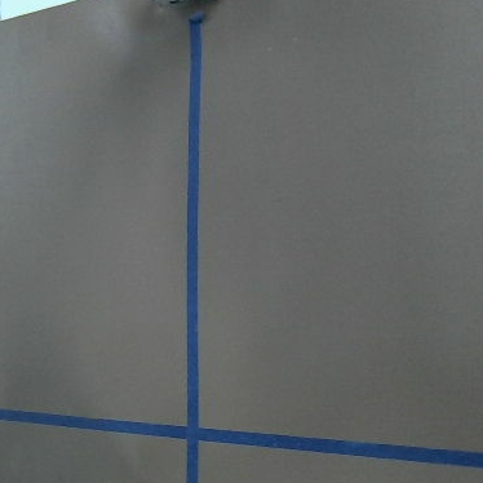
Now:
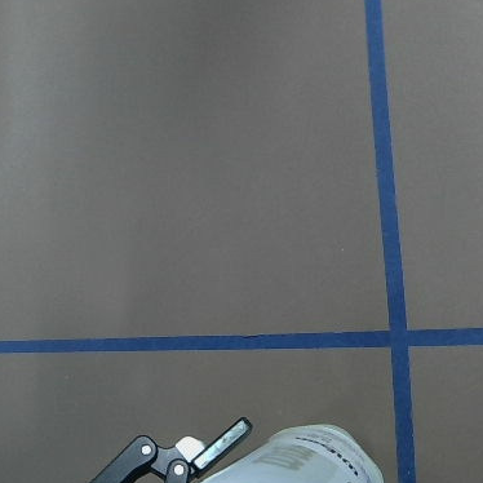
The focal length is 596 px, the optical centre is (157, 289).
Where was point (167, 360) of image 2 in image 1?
[35, 431]
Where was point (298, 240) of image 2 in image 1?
[132, 349]
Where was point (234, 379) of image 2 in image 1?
[80, 451]
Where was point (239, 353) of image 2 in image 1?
[85, 431]
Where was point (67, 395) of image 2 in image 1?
out of view
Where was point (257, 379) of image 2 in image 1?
[96, 453]
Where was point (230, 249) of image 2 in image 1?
[85, 349]
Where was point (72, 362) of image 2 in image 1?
out of view
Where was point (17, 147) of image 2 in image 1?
out of view
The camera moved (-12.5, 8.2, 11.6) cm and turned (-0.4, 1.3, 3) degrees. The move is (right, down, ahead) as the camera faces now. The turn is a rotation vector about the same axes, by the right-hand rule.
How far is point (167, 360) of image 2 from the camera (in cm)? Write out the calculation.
Match in image 1: (35, 431)
Lens distortion: small
Without the rotation = (35, 431) rotated by (0.4, -1.3, -3) degrees = (29, 434)
Shift in x = 29 - 167 = -138 px
Pixels from centre = 29 - 157 = -128 px
Depth = (focal length · move right - pixels from centre · move ahead) / shift = (596 · (-12.5) - (-128) · 11.6) / (-138) = (-7450 - (-1484.8)) / (-138) = -5965.2 / (-138) = 43.2 cm
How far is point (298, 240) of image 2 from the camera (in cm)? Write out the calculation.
Match in image 1: (132, 349)
Lens distortion: small
Without the rotation = (132, 349) rotated by (0.4, -1.3, -3) degrees = (122, 346)
Shift in x = 122 - 298 = -176 px
Pixels from centre = 122 - 157 = -35 px
Depth = (focal length · move right - pixels from centre · move ahead) / shift = (596 · (-12.5) - (-35) · 11.6) / (-176) = (-7450 - (-406)) / (-176) = -7044 / (-176) = 40.0 cm
